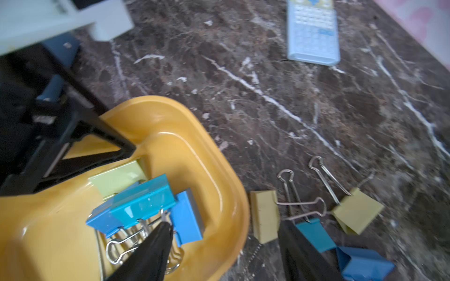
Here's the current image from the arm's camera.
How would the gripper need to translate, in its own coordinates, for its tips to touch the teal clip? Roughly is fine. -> 11 cm right, 9 cm down, 6 cm forward
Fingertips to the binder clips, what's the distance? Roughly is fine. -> 10 cm
